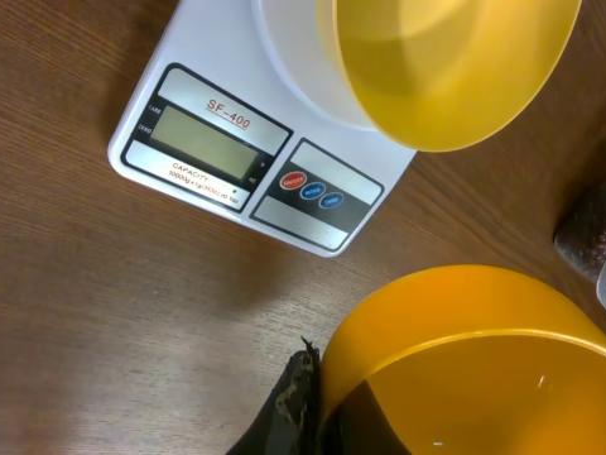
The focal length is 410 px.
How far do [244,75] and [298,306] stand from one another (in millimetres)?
171

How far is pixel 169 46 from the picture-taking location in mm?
182

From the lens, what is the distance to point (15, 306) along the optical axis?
231mm

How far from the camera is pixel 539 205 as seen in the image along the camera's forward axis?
354 mm

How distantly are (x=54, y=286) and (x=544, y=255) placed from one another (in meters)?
0.408

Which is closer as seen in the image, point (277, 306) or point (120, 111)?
point (120, 111)

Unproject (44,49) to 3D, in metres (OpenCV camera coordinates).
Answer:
(-0.112, -0.078, 0.186)

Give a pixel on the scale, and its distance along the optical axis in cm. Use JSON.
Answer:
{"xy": [211, 143], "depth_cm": 21.0}

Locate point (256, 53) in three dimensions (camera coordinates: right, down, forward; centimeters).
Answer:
(-2.1, -8.1, 19.3)

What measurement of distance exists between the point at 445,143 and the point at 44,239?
0.680 ft

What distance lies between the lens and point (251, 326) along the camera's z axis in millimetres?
297

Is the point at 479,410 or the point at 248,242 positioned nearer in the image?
the point at 479,410

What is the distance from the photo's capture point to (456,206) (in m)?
0.317

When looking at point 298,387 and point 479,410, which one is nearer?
point 298,387

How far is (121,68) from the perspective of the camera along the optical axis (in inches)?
7.83

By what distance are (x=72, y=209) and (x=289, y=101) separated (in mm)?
125

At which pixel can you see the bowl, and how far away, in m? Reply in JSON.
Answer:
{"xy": [457, 63], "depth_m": 0.208}

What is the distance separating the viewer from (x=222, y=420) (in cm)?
32.9

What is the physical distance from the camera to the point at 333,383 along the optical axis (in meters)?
0.075
